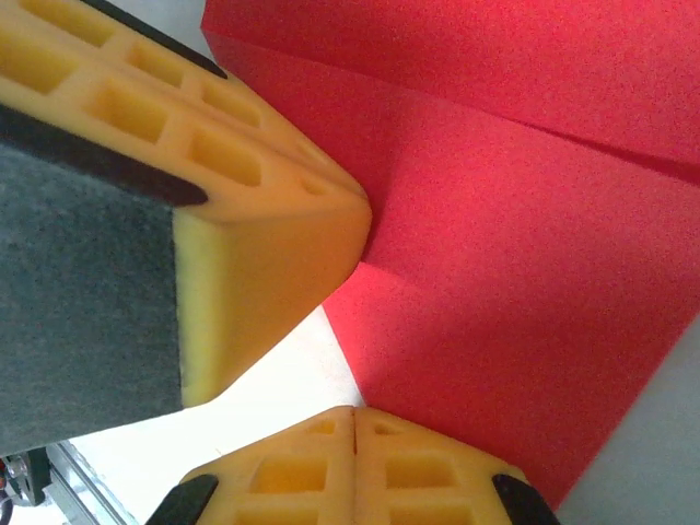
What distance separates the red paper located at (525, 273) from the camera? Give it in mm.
64 mm
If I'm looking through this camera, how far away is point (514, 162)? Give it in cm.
6.1 cm
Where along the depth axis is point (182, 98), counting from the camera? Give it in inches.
2.4 in
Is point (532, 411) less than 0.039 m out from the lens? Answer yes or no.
No
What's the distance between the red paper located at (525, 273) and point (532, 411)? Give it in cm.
2.3 cm
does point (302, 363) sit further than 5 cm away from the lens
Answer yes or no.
Yes
